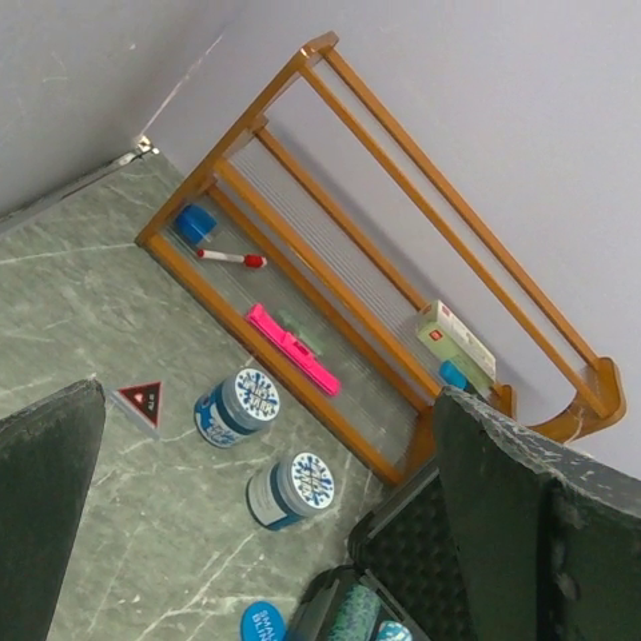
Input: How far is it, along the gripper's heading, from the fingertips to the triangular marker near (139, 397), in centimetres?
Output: 22.2 centimetres
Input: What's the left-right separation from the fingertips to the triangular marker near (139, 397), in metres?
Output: Left by 0.145 metres
